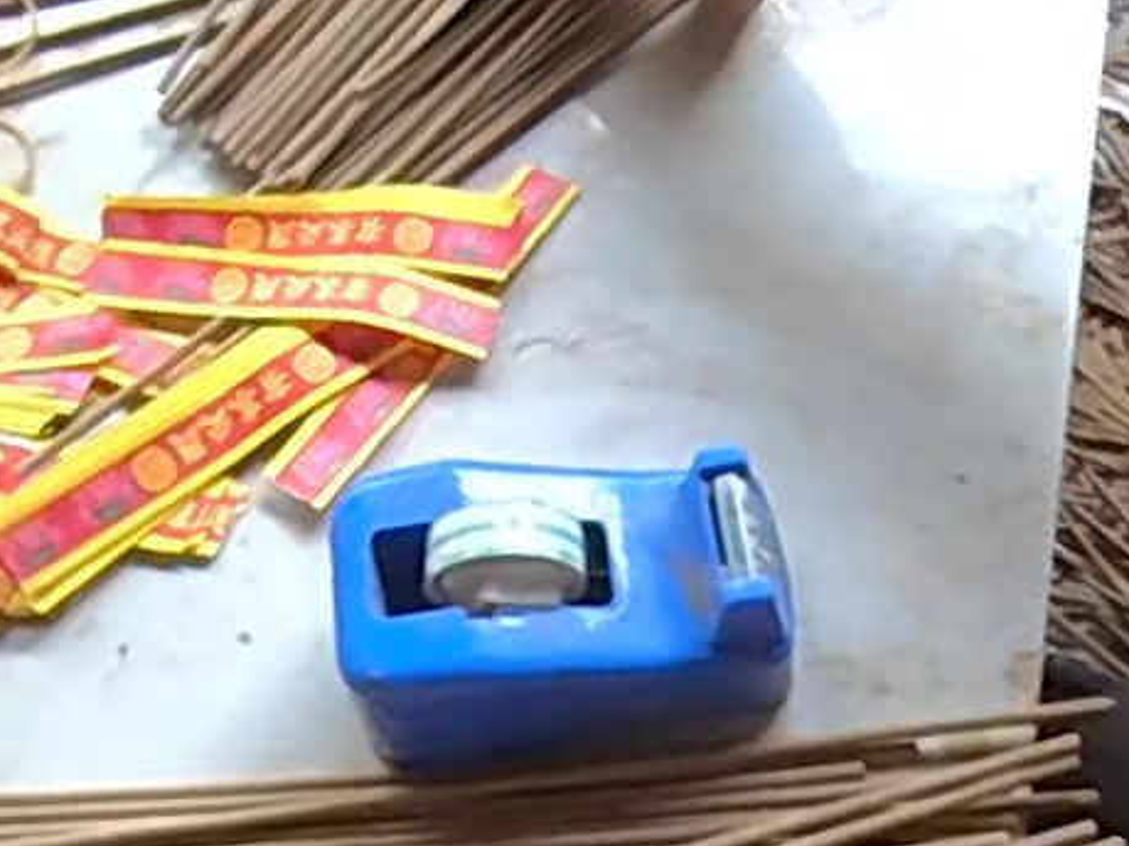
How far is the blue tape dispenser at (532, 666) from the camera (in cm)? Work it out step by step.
Edge pixels: (331, 611), (792, 611)
Physical size ≈ 10.4 cm
Apparent size = 792 − 331 = 461 px
Focal length ≈ 1530 px
Distance from the camera = focal length × physical size / apparent size = 1530 × 10.4 / 461 = 34.5 cm
